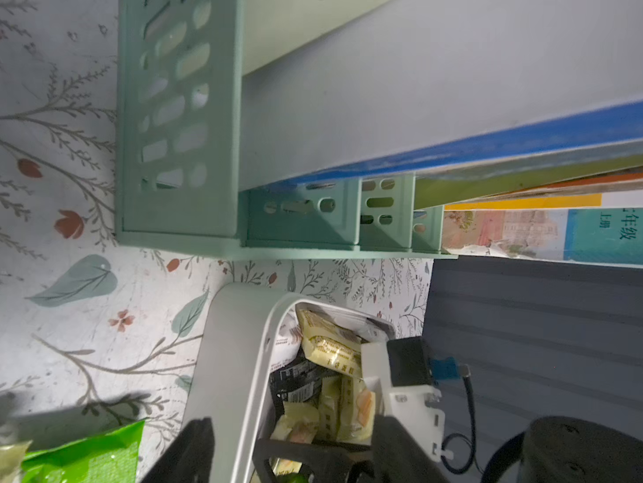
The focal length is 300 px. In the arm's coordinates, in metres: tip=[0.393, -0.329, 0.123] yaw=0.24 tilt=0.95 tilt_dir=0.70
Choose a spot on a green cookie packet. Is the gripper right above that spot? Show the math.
Green cookie packet: at (79, 478)
Going straight down, the gripper lands at: (137, 353)
Gap right in the image ≈ -0.033 m
Gap up in the image ≈ -0.040 m
Image right, in the arm's axes = (cos(yaw), sin(yaw)) = (cos(0.24), sin(0.24)) = (0.971, 0.238)
Image up, in the arm's axes = (-sin(yaw), cos(yaw)) = (-0.238, 0.971)
Move = gap right × image right + gap up × image up = -0.033 × (0.971, 0.238) + (-0.040) × (-0.238, 0.971) = (-0.023, -0.047) m
Goal = tip + move = (0.393, -0.329) + (-0.023, -0.047) = (0.370, -0.376) m
Distance to move = √((-0.023)² + (-0.047)²) = 0.052 m
Lined up (within 0.02 m)? 0.052 ≥ 0.02, so no
